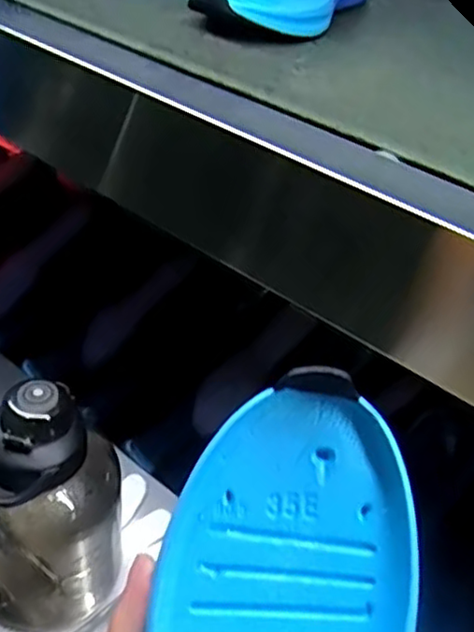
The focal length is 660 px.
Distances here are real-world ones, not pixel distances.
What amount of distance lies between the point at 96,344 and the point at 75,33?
43.6cm

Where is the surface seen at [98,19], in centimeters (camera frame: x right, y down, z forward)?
(-10.9, -23.3, 52.0)

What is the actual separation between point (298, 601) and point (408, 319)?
2.184ft

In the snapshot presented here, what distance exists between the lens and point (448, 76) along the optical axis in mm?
507

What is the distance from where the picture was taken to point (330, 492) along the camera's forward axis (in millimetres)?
244

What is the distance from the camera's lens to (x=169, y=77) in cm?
44.2

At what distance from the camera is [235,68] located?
0.47m

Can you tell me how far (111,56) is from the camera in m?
0.46

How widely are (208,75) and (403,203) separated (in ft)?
0.60

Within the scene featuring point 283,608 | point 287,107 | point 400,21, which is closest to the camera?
point 283,608

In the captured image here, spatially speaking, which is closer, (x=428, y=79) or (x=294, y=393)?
(x=294, y=393)

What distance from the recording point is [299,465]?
0.25 m

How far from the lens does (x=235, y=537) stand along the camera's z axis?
0.24 metres

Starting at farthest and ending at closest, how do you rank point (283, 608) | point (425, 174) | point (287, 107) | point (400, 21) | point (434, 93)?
point (400, 21)
point (434, 93)
point (287, 107)
point (425, 174)
point (283, 608)

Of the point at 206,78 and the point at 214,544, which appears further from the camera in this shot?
the point at 206,78

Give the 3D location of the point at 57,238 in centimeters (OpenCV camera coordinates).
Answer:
(-25.7, -11.0, 94.1)

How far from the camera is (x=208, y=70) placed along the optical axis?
18.14 inches

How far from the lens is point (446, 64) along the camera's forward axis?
0.53 metres

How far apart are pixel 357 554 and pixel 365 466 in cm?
3.2

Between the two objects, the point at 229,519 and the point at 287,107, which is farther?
the point at 287,107

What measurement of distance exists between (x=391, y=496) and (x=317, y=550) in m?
0.03

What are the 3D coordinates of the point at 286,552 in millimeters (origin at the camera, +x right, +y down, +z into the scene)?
(18, 87, 243)

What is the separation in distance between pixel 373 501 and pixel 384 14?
52.1 centimetres
